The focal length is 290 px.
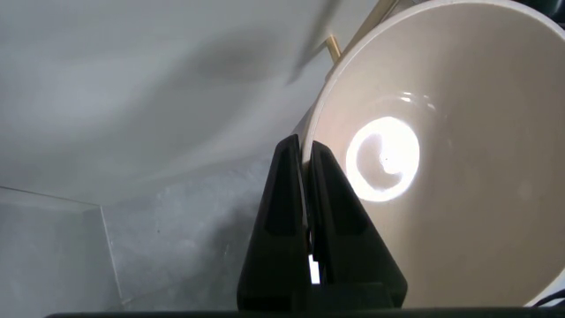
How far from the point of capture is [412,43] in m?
0.144

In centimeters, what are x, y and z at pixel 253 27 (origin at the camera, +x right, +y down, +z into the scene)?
(-1.9, -9.3, 19.9)

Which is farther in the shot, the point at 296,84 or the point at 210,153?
the point at 210,153

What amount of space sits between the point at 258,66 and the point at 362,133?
123mm

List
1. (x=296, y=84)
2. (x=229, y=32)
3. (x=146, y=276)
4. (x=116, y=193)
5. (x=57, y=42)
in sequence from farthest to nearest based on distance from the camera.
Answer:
(x=146, y=276) > (x=116, y=193) > (x=296, y=84) > (x=229, y=32) > (x=57, y=42)

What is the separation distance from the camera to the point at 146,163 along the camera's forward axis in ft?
1.409

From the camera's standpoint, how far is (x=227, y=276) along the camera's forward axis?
770mm

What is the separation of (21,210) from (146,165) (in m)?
0.204

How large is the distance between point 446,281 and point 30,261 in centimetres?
55.7

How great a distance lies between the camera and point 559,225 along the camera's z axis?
0.145 meters

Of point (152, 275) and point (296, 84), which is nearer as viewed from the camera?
point (296, 84)

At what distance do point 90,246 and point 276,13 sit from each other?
0.668 meters

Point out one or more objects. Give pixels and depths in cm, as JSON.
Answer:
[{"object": "big bowl", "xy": [459, 105], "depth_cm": 17.4}]

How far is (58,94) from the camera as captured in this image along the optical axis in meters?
0.196

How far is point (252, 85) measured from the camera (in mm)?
288

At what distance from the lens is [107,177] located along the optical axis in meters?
0.428

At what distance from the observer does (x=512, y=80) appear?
0.150 m

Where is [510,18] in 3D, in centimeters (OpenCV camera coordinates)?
(10.1, -6.3, 12.4)
